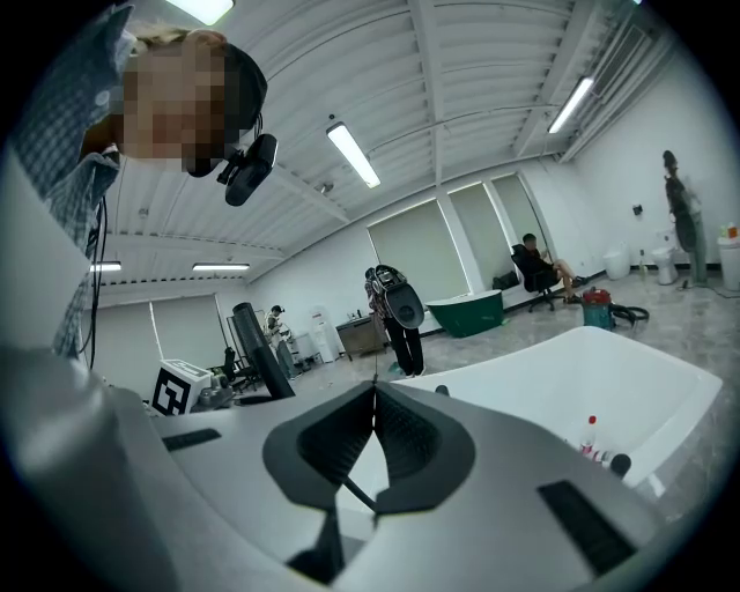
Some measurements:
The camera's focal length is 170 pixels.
the depth at the point at (291,322)?
13.6 ft
Is the point at (328,141) farther from the camera than the point at (228,354), or is it the other way around?
The point at (228,354)
Please tell me whether the point at (293,369) or the point at (405,150) is farther from the camera.
The point at (293,369)
depth of the point at (370,146)
6.2 ft
Distance between the point at (328,141) and the point at (228,354) please
14.6 ft
